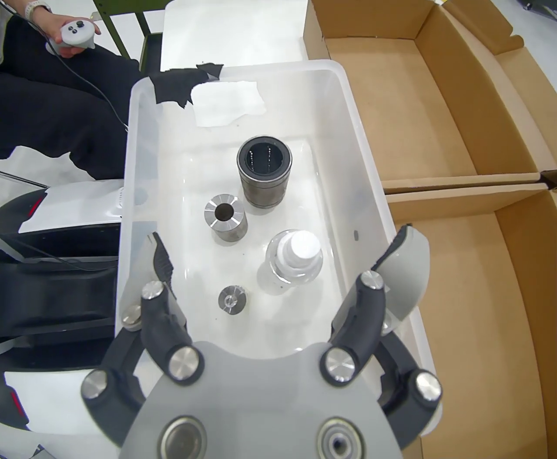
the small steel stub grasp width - 25mm
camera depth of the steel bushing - 208mm
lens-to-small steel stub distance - 181mm
